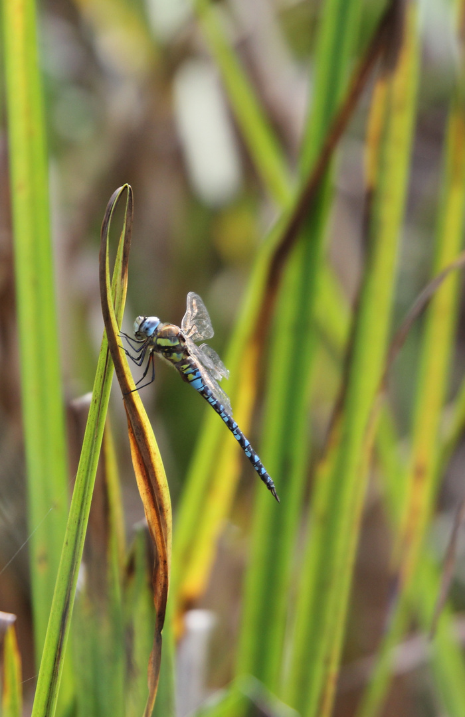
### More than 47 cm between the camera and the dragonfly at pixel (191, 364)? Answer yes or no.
no

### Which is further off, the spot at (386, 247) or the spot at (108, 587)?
the spot at (386, 247)

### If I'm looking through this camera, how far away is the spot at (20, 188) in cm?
around 20.4 cm

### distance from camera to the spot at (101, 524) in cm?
around 19.6 cm

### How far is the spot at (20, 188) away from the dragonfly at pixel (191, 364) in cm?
around 7.7 cm

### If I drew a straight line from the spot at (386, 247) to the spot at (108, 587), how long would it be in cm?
around 11.0 cm

